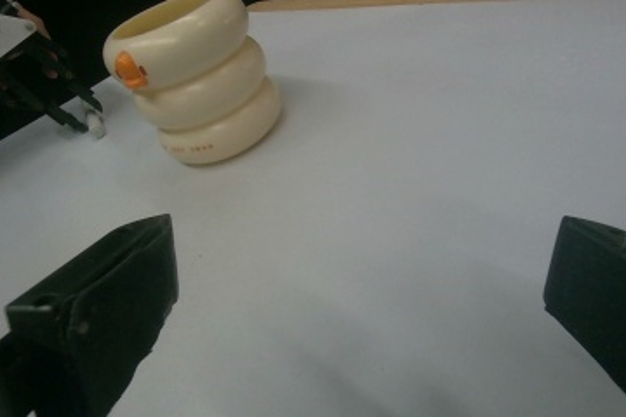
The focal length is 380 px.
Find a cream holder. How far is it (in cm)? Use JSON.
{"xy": [185, 56], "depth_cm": 22.9}
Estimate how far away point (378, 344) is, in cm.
15.4
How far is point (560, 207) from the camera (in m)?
0.173
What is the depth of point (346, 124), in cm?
27.6
